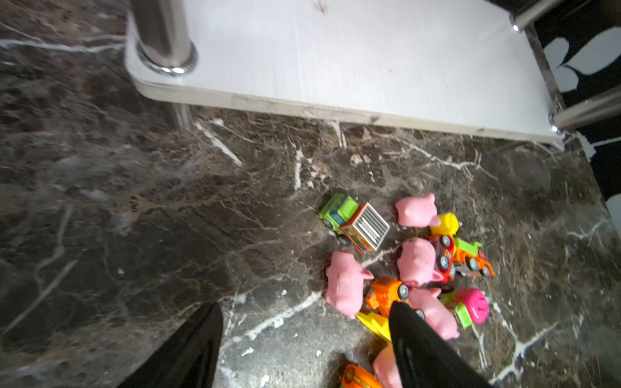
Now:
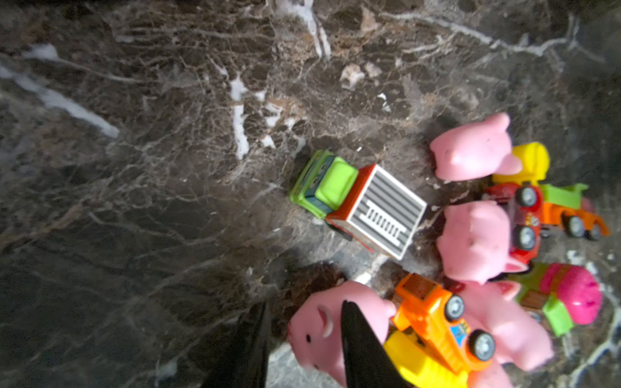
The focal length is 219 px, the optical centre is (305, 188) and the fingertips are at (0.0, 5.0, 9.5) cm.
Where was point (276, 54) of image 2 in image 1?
[320, 142]
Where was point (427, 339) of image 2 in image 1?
[387, 307]
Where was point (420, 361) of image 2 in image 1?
[383, 320]
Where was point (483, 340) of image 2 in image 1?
[419, 312]
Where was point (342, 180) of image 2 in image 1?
[351, 207]
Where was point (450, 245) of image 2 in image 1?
[403, 262]
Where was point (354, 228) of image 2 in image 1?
[355, 230]
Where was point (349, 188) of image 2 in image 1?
[354, 211]
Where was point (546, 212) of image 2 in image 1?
[458, 254]
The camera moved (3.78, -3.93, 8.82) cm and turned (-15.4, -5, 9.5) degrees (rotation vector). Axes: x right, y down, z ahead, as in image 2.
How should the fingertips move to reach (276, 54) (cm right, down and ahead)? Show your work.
Same point in image 1: (320, 142)
Lens distortion: small
Without the rotation = (320, 142) rotated by (15.4, 5, -9.5) degrees = (328, 71)
Parallax in x = 328 − 276 = 52 px
Pixels from centre = 328 − 305 = 23 px
Depth = (focal length × move right − pixels from centre × move ahead) ÷ parallax = (219 × 3.78 − 23 × 8.82) ÷ 52 = (827.82 − 202.86) ÷ 52 = 624.96 ÷ 52 = 12.0 cm
Right of the camera ≈ -1.6 cm
Down from the camera ≈ -6.9 cm
From the fingertips = (right, down, depth) − fingertips = (-1.6, -6.9, 12.0) − (0.0, 5.0, 9.5) = (-1.6, -11.9, 2.5) cm
Between the fingers? no
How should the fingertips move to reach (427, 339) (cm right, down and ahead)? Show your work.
Same point in image 1: (387, 307)
Lens distortion: small
Without the rotation = (387, 307) rotated by (15.4, 5, -9.5) degrees = (414, 227)
Parallax in y = 227 − 339 = -112 px
Pixels from centre = 227 − 188 = 39 px
Depth = (focal length × move down − pixels from centre × move ahead) ÷ parallax = (219 × (-3.93) − 39 × 8.82) ÷ (-112) = (-860.67 − 343.98) ÷ (-112) = -1204.65 ÷ (-112) = 10.8 cm
Right of the camera ≈ 6.1 cm
Down from the camera ≈ 7.0 cm
From the fingertips = (right, down, depth) − fingertips = (6.1, 7.0, 10.8) − (0.0, 5.0, 9.5) = (6.1, 2.0, 1.3) cm
Between the fingers? no
